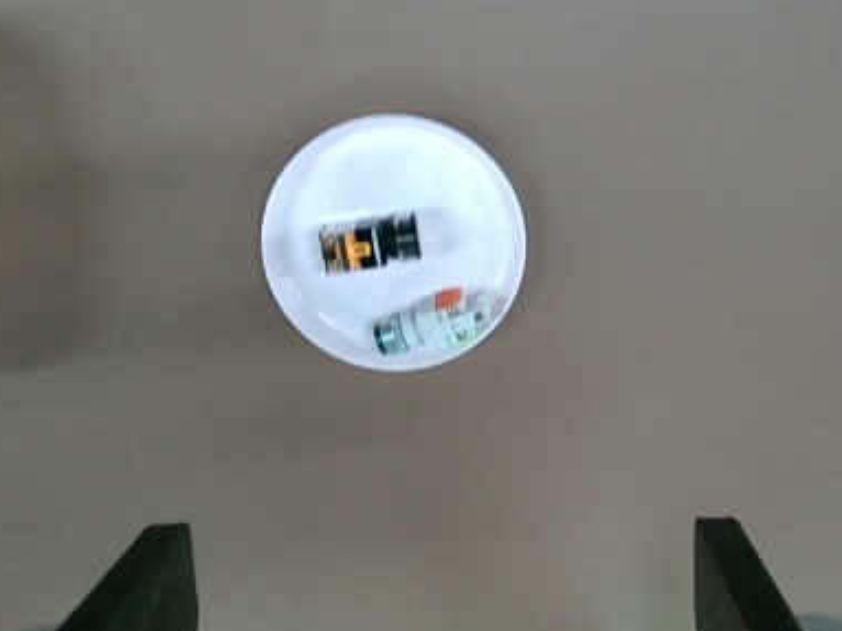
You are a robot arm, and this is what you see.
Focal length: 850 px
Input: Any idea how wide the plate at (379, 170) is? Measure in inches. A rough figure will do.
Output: Just about 7 in.
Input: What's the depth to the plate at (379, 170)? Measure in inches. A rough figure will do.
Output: Close to 23 in.
